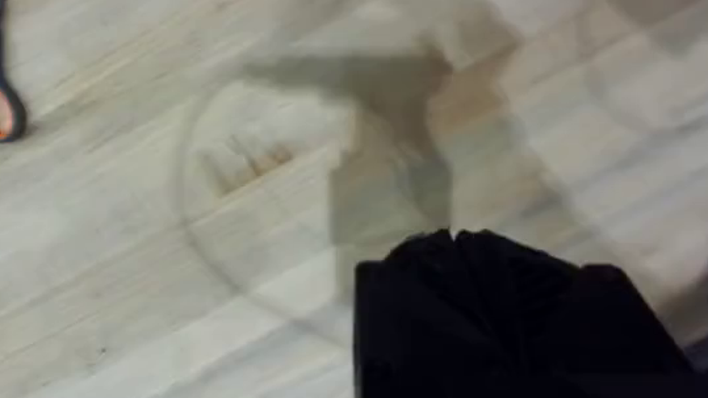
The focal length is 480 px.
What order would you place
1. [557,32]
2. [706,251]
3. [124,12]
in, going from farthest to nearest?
1. [706,251]
2. [557,32]
3. [124,12]

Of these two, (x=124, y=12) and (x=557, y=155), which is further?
(x=557, y=155)

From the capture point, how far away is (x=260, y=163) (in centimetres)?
43.9

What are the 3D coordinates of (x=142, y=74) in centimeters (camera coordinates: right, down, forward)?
(-18.7, -11.0, 42.0)

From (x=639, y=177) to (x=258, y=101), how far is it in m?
0.37

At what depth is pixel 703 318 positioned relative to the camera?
493mm

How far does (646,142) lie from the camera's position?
0.46 meters

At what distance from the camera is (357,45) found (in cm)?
42.8

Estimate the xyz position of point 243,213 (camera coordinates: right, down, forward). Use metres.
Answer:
(-0.103, 0.014, 0.444)

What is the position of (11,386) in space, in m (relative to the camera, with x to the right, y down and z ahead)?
(-0.331, 0.181, 0.452)

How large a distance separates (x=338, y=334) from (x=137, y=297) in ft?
0.64

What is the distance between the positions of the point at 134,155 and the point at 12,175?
0.11 metres

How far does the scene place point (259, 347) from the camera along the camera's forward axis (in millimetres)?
465

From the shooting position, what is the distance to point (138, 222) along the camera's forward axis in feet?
1.44

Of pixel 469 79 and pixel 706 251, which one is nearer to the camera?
pixel 469 79

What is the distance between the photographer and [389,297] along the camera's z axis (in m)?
0.15

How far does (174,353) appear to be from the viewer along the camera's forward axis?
45.9 centimetres

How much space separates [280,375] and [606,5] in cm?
46.2

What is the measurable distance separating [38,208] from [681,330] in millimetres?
637

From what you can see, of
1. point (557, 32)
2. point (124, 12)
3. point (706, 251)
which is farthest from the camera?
point (706, 251)

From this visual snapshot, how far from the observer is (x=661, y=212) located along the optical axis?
0.47 metres
